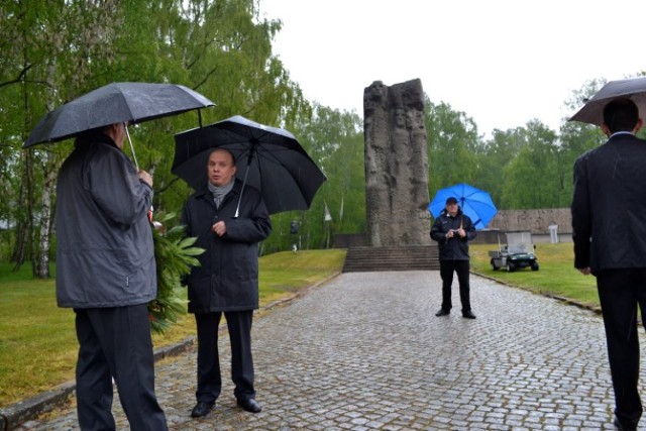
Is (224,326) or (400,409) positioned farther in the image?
(224,326)

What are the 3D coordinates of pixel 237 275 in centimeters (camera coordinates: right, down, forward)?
(-64, 45, 446)

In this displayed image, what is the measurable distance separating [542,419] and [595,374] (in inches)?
61.7

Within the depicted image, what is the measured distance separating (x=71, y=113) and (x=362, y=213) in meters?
51.9

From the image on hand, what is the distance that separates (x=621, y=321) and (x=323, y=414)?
2.17 meters

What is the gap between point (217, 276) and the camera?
14.5ft

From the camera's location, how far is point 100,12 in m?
11.7

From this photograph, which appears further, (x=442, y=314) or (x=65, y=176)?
(x=442, y=314)

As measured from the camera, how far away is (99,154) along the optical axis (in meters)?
3.24

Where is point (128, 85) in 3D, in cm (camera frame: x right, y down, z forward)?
(-110, -74, 336)

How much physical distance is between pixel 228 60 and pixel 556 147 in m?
40.2

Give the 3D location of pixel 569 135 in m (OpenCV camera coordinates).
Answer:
(22.16, -7.16, 53.12)

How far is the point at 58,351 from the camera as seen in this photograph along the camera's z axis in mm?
6832

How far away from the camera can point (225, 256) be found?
4.47 m

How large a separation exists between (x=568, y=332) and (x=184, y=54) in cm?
1907

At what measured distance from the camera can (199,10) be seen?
23.9 m

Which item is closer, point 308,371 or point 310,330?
point 308,371

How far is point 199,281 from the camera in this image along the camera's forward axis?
14.5ft

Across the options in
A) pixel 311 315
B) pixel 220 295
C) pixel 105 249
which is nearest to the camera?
pixel 105 249

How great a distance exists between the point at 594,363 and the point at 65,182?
521cm

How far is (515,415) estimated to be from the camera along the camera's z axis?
4.31 metres

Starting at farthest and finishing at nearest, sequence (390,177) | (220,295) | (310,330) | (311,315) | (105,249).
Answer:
(390,177) → (311,315) → (310,330) → (220,295) → (105,249)

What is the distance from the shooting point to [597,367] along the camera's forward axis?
574 centimetres
